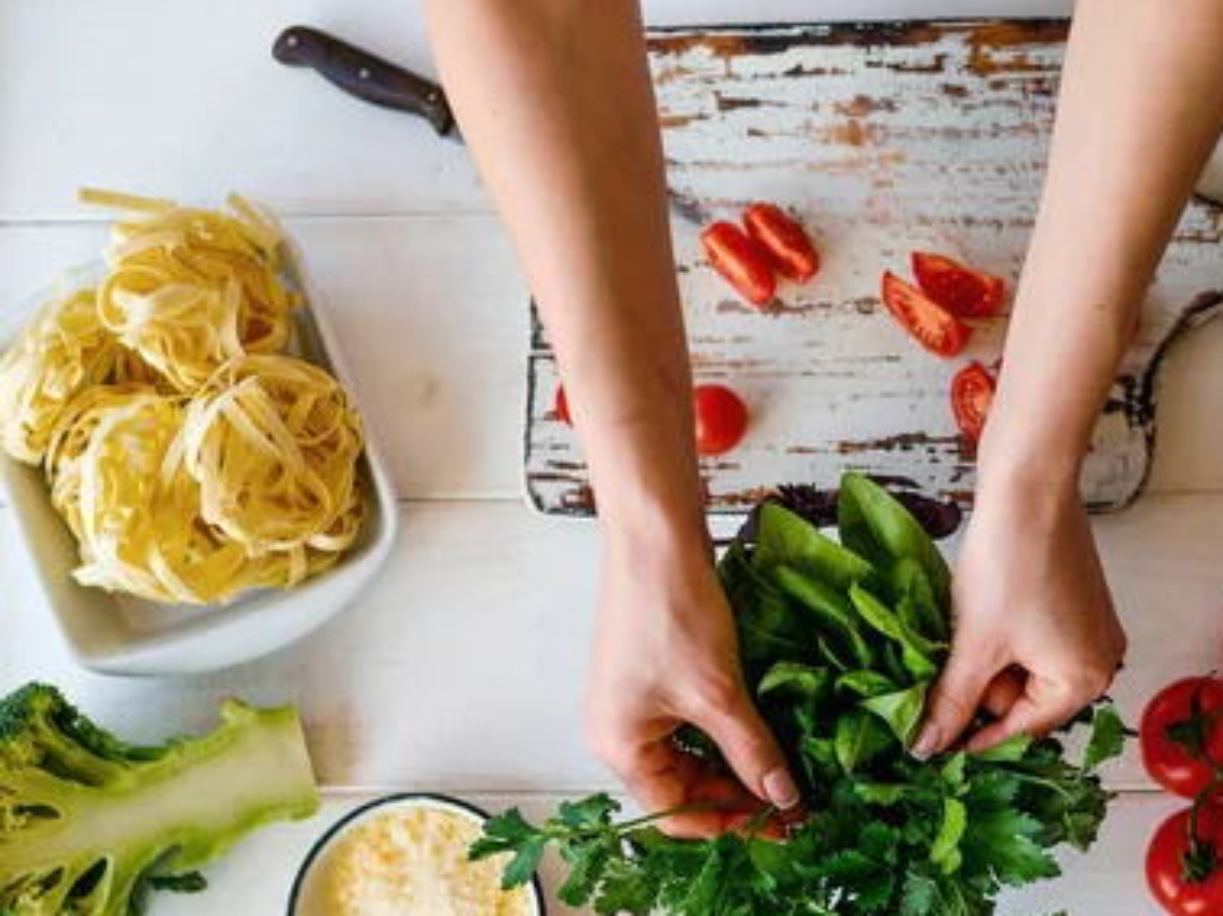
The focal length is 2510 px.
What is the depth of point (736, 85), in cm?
106.7
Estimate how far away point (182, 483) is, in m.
1.00
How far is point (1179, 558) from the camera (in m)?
1.06
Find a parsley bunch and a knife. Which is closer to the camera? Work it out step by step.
Parsley bunch: pixel (862, 839), depth ≈ 88.1 cm
Knife: pixel (402, 92), depth ≈ 107.3 cm
Depths: 88.1 < 107.3
Answer: parsley bunch
